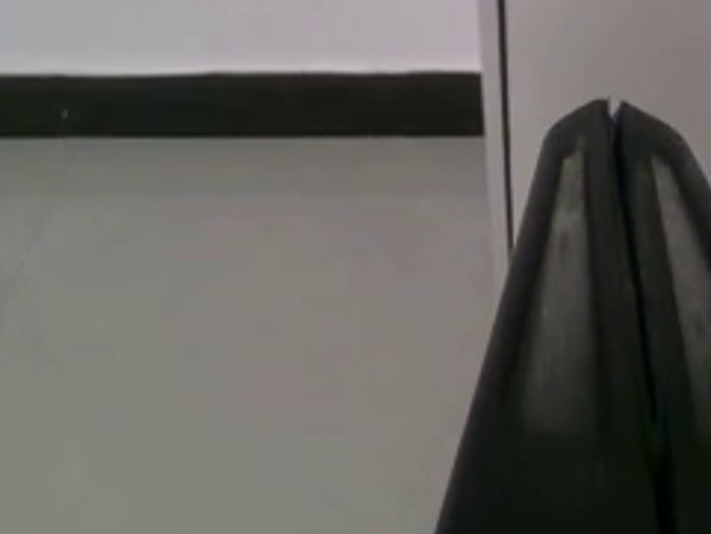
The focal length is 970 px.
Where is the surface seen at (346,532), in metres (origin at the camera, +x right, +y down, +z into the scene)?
(-0.003, 0.165, 0.626)

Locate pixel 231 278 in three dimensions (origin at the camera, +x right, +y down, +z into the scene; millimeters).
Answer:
(-89, 7, 739)

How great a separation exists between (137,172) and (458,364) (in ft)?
1.02

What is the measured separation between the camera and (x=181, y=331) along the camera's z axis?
0.72m

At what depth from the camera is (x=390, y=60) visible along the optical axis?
73.6cm

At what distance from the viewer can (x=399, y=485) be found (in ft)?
2.09

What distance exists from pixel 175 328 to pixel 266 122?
180mm

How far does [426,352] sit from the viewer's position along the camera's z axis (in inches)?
26.83

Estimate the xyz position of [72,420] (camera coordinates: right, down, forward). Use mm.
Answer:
(-186, 101, 701)

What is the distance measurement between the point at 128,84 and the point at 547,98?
0.43 meters

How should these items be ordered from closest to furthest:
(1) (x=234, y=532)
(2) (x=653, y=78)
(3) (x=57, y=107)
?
(2) (x=653, y=78), (1) (x=234, y=532), (3) (x=57, y=107)

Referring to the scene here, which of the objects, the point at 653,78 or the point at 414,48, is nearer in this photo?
the point at 653,78

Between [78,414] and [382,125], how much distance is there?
0.30m

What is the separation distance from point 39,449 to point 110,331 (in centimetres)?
9.1

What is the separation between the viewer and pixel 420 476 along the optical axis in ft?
2.08

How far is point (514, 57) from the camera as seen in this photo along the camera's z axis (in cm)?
42.2

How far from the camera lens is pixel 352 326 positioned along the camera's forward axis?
70.2 centimetres

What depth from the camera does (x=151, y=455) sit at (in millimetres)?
676

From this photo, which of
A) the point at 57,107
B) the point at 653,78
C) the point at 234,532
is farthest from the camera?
the point at 57,107

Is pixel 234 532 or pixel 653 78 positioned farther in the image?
pixel 234 532

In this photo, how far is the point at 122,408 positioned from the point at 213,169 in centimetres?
20.3

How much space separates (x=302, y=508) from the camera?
0.64 m
